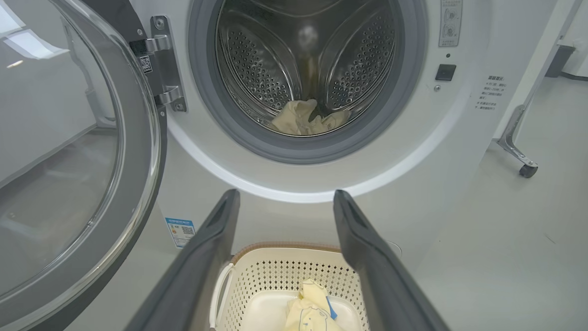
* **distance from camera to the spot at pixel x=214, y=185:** 18.5 in
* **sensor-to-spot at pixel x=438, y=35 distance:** 12.3 in
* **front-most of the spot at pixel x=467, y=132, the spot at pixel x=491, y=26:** The spot at pixel x=491, y=26
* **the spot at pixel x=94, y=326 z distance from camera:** 18.7 in
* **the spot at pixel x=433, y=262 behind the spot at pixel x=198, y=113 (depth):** 9.0 in
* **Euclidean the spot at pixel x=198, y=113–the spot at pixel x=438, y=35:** 14.3 in
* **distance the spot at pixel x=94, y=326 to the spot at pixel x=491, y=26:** 32.9 in
